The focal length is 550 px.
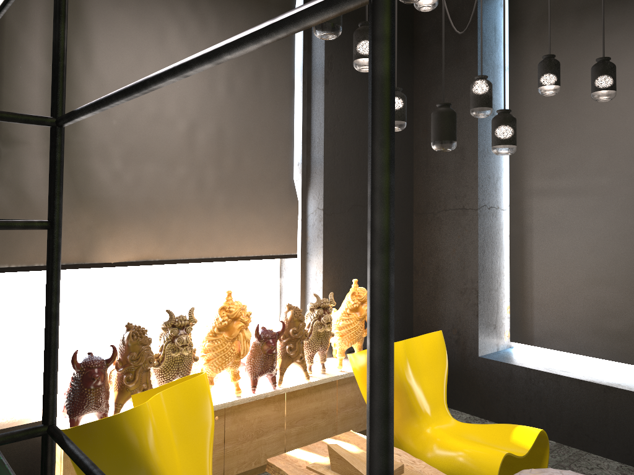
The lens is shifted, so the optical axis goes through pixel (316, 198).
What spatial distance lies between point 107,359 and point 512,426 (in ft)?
7.53

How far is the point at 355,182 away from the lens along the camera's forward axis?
4573 millimetres

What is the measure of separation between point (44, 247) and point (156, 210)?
72 cm

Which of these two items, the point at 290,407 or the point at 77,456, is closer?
the point at 77,456

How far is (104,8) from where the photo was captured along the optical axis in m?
3.44

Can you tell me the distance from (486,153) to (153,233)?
279 cm

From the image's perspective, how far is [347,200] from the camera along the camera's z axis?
4.50m

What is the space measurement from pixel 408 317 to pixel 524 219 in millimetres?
1340

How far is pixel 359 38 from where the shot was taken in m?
2.63

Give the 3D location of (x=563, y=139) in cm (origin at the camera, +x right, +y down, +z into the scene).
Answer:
(200, -47, 444)

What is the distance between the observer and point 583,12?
4356mm

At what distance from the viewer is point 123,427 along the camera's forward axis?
2.06m

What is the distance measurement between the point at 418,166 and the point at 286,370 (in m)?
2.21

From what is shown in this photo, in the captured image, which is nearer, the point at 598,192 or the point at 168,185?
the point at 168,185

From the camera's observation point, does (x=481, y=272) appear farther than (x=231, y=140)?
Yes

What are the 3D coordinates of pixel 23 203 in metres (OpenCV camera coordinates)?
(-1.67, 0.03, 3.13)

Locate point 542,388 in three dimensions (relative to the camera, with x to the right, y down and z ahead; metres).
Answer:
(1.68, 1.42, 4.07)

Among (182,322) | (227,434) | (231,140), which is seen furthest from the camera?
(231,140)

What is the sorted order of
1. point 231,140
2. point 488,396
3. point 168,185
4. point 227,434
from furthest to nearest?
1. point 488,396
2. point 231,140
3. point 168,185
4. point 227,434

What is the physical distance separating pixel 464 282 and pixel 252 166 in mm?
2027

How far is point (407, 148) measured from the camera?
16.5ft

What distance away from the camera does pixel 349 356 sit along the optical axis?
11.4ft

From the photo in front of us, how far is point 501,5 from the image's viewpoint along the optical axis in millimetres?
4851
